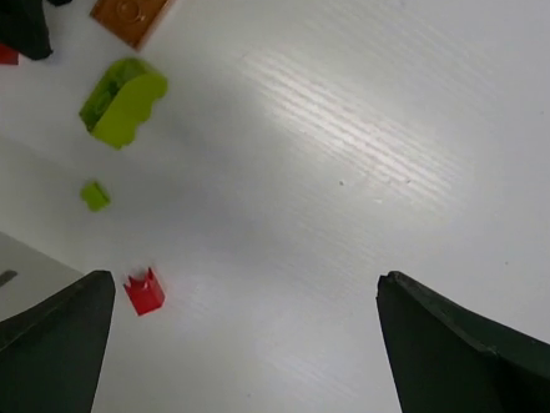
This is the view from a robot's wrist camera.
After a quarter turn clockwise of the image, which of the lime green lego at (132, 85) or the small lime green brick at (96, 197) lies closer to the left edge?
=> the small lime green brick
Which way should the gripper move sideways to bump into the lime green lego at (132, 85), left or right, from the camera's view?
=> left
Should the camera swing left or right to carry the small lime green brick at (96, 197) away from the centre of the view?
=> right
